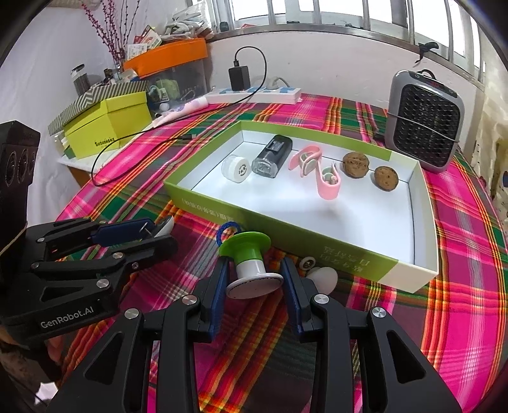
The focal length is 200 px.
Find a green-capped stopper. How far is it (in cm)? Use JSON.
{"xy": [242, 247], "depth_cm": 11.2}
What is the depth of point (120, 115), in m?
0.337
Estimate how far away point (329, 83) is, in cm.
44.2
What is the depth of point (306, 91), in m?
0.491
